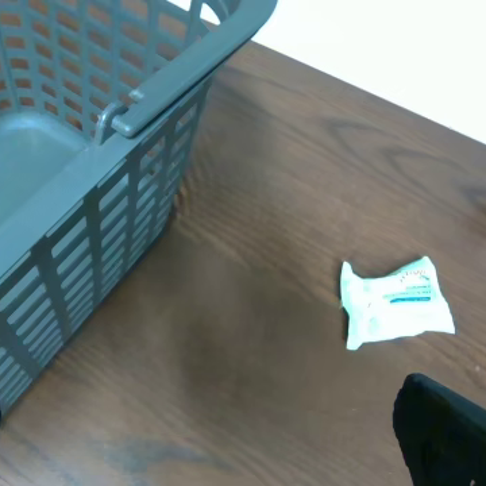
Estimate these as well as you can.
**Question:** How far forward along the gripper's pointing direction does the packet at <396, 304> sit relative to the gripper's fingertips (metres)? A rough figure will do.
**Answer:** That'd be 0.29 m.

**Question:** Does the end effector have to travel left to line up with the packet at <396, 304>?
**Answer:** no

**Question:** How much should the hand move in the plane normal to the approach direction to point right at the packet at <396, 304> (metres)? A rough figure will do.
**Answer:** It's 0.20 m right and 0.17 m down.

